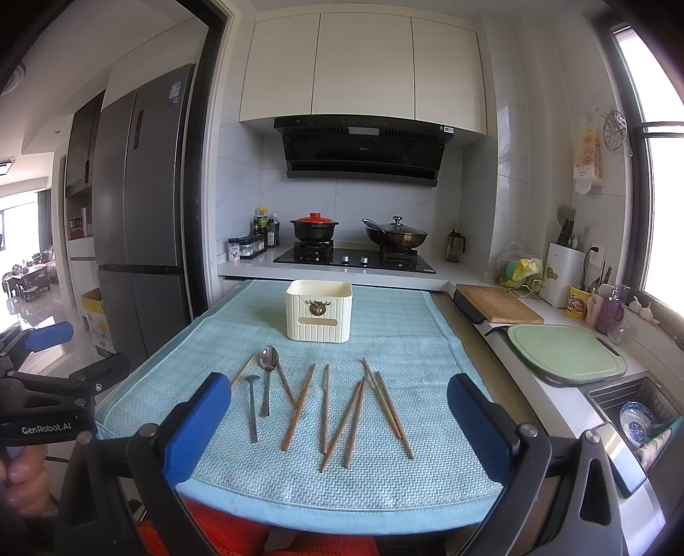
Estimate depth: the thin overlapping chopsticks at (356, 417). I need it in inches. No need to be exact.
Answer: Approximately 17 in.
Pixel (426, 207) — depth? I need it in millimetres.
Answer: Approximately 1497 mm.
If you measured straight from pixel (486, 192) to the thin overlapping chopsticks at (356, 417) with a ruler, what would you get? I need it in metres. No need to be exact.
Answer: Approximately 1.20 m.
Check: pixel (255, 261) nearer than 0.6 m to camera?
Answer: No.
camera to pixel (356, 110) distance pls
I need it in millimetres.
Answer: Approximately 1015 mm.
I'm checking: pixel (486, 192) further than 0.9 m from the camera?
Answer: Yes.
